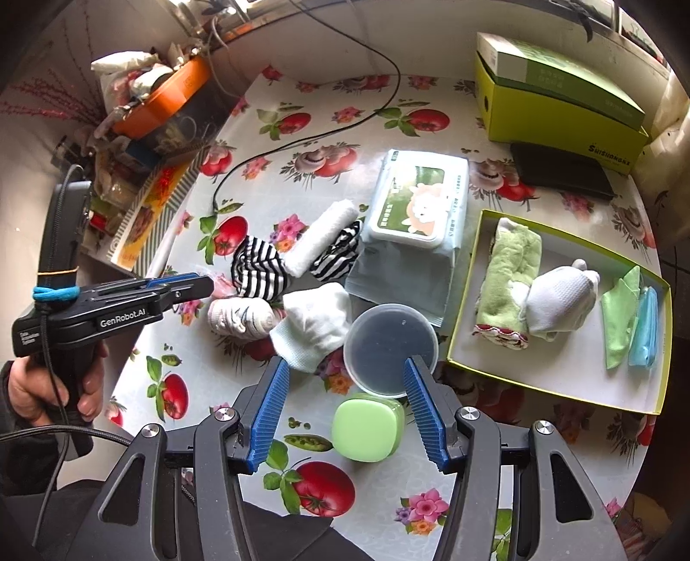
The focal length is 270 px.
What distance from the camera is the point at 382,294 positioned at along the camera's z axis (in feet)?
0.78

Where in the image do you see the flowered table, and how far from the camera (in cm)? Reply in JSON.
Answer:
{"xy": [380, 125], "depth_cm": 35.8}

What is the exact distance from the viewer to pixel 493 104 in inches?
9.27

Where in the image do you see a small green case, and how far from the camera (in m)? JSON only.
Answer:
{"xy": [367, 430], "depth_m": 0.173}

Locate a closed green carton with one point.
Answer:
(556, 108)

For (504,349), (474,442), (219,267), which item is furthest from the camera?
(219,267)

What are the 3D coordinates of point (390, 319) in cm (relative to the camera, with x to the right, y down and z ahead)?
(3.4, 2.0, 19.7)

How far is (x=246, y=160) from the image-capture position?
1.362 feet

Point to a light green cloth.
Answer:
(619,319)

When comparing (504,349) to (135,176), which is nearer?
(504,349)

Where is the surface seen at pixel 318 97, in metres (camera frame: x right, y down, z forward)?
(-0.055, -0.406, 0.439)

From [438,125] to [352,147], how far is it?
14.0 centimetres

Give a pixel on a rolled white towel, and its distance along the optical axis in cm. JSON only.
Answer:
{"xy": [321, 239], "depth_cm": 27.6}

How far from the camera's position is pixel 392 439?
166 millimetres

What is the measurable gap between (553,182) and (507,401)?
0.27 meters

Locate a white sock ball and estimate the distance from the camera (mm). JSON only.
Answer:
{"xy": [561, 297], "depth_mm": 162}

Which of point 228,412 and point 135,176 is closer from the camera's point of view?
point 228,412

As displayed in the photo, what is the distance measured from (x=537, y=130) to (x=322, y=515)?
0.54 metres

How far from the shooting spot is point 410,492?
19.4 cm

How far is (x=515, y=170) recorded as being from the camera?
0.879ft

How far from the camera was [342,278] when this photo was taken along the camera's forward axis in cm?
28.5

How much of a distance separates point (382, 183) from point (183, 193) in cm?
45.1

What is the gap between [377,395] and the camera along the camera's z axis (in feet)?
0.59
